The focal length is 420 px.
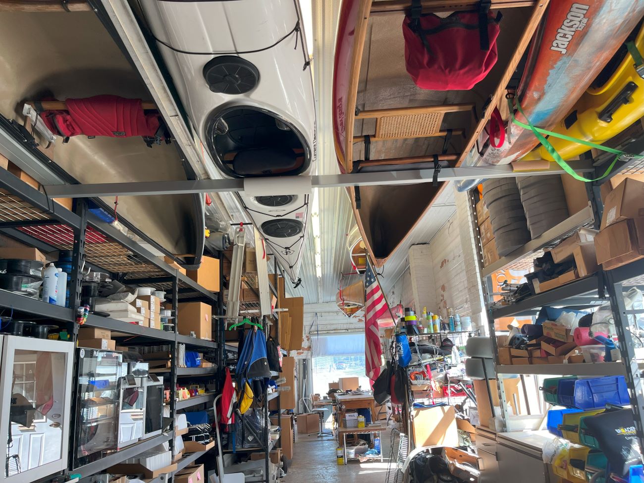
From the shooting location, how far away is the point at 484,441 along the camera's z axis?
11.6 ft

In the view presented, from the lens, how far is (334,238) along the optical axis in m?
8.03

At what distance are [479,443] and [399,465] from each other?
1322 millimetres

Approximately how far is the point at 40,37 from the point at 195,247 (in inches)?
81.2

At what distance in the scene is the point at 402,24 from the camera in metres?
1.76

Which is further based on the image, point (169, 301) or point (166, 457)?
point (169, 301)

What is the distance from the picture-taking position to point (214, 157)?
2.28m

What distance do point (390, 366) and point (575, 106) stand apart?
384cm

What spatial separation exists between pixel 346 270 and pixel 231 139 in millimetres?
8280

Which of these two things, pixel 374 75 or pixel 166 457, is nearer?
pixel 374 75

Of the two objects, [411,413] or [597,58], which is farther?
[411,413]

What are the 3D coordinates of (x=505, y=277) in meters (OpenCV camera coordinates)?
(1.98, 0.39, 4.51)

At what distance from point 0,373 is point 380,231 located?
2849 mm

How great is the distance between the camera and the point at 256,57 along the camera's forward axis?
1.77 m

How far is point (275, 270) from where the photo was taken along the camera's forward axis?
5.90 m

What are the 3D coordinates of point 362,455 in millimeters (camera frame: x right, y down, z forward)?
(711, 3759, 7324)

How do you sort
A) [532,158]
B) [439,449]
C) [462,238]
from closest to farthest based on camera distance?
[532,158]
[439,449]
[462,238]

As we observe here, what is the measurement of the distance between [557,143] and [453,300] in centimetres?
593

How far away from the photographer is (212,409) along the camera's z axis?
495 cm

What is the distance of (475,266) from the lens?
6.23 meters

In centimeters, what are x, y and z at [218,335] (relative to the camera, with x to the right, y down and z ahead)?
(-123, 112, 495)

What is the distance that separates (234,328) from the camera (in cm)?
555

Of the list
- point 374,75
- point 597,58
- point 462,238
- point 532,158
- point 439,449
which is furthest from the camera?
point 462,238
